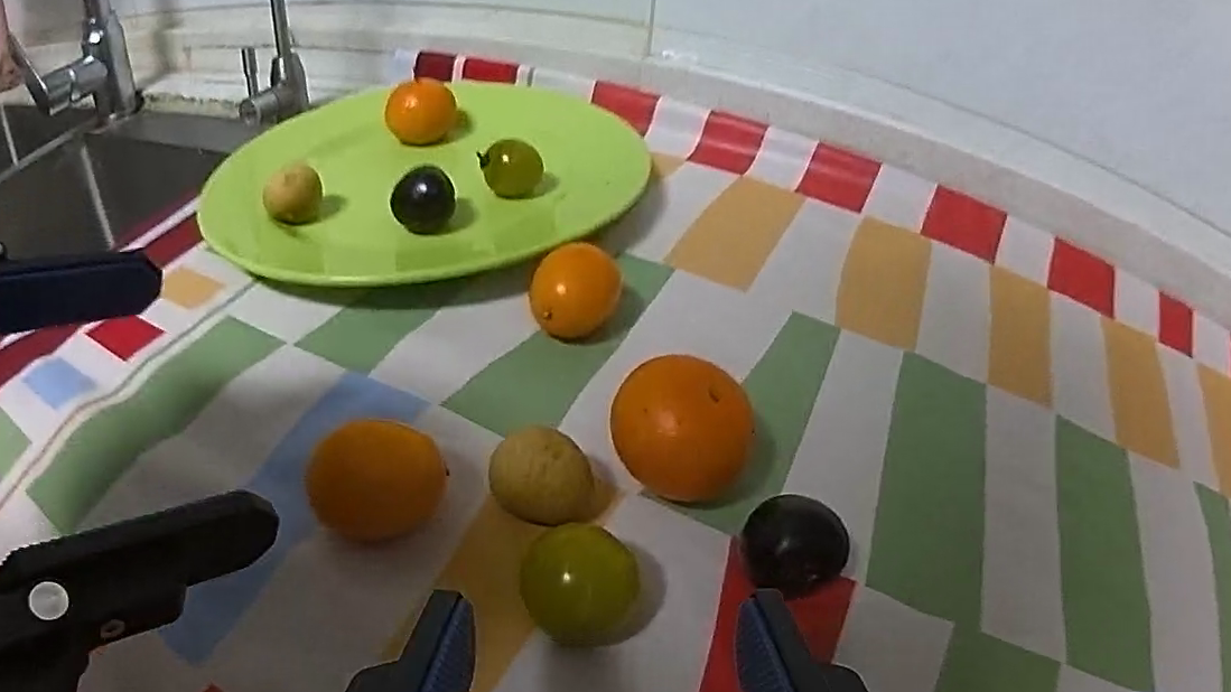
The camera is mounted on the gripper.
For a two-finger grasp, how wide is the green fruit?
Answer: Roughly 2.9 centimeters
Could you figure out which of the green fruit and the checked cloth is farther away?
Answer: The checked cloth
